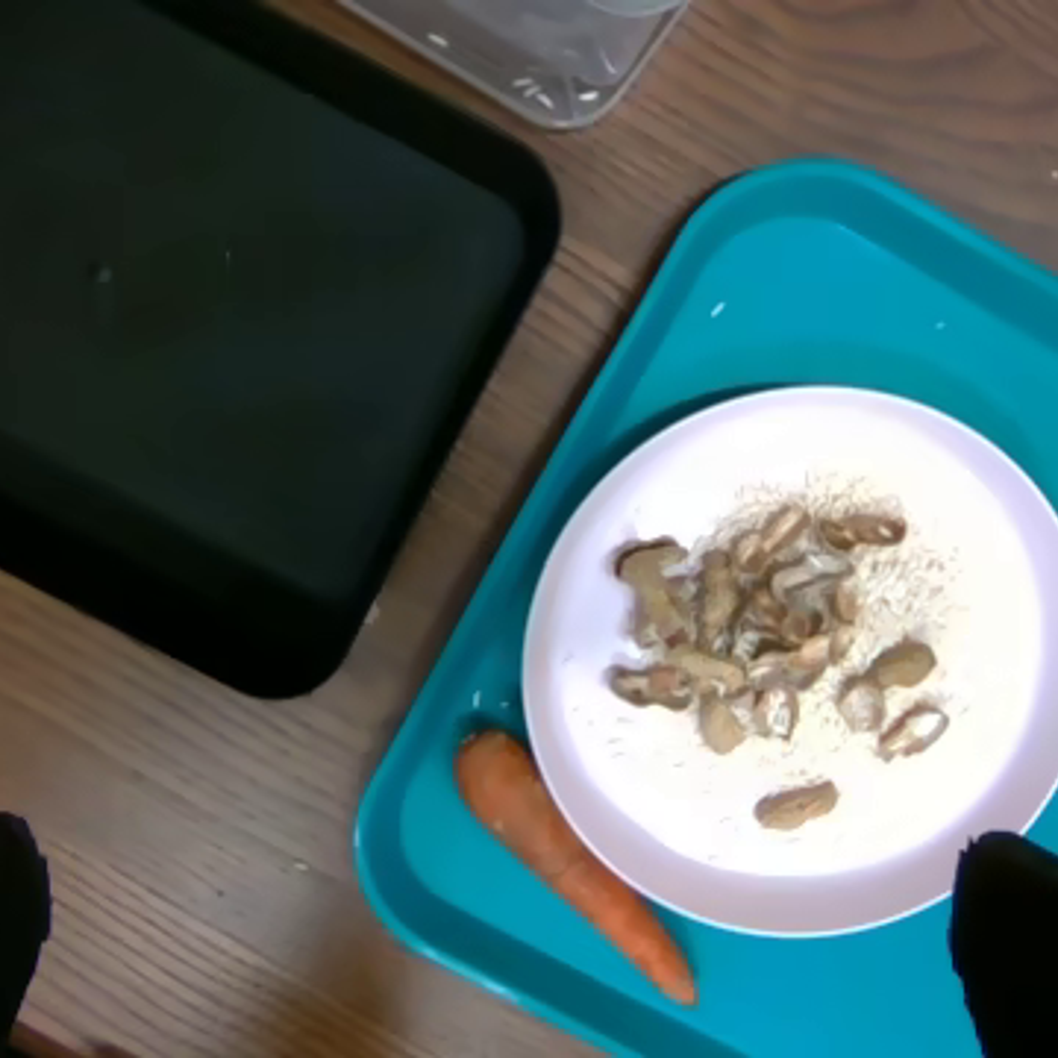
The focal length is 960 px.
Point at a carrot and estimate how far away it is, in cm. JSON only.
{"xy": [504, 789], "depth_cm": 31.1}
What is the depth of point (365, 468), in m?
0.324
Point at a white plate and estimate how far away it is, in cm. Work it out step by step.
Location: (789, 436)
Endpoints: (808, 389), (808, 933)
Size in pixels = 933 - 389 = 544 px
Real size ≈ 18.4 cm
Distance = focal length * real size / size in pixels = 960 * 18.4 / 544 = 32.5 cm
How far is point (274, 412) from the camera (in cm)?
32.2
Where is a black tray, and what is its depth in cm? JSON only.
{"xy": [77, 263], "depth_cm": 31.7}
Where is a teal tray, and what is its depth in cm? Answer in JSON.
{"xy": [830, 283], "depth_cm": 31.2}
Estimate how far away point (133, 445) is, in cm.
32.4
